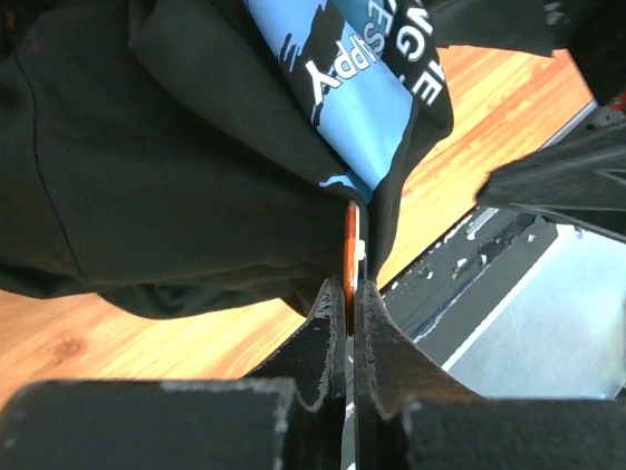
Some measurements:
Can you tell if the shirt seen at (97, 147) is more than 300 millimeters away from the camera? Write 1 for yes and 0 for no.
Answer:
0
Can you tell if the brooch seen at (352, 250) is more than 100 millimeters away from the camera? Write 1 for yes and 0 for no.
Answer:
1
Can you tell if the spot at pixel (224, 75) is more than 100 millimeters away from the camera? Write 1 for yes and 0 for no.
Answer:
1
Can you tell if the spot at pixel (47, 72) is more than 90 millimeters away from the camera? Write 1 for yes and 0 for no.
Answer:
1
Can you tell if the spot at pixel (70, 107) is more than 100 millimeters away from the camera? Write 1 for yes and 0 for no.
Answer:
1
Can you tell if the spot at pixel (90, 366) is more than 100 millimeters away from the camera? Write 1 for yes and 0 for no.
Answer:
1
